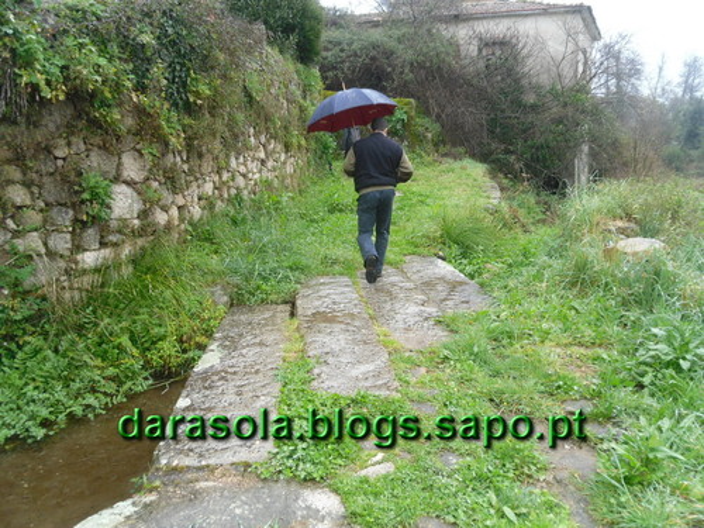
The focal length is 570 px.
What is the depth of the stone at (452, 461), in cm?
276.4
